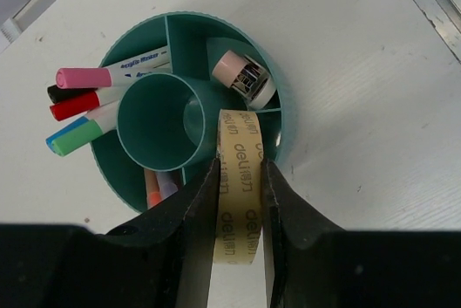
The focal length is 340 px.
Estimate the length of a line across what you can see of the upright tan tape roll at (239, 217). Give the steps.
Physical size: about 7.3 cm
Edge pixels: (236, 264), (242, 110)
Size in the image = sqrt((242 - 236)^2 + (264 - 110)^2) = 154 px
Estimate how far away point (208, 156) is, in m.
0.22
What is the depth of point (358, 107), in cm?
29.7
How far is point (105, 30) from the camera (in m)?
0.35
